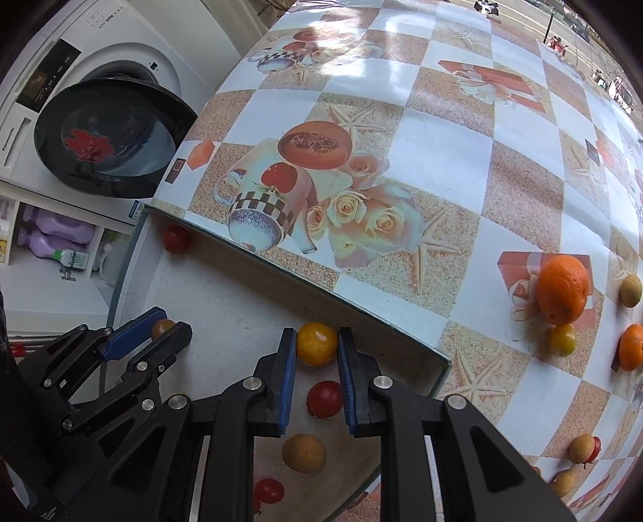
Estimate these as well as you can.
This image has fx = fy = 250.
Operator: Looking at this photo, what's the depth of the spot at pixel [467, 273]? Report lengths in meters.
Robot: The camera is 0.119 m from the spot at pixel [467, 273].
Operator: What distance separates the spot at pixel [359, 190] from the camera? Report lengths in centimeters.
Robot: It's about 14.0 cm away.
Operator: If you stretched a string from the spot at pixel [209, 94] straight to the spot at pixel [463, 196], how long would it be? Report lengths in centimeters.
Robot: About 100.7 cm apart.
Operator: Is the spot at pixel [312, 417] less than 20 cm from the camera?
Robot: Yes.
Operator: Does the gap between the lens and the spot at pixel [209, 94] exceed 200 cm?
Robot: No.
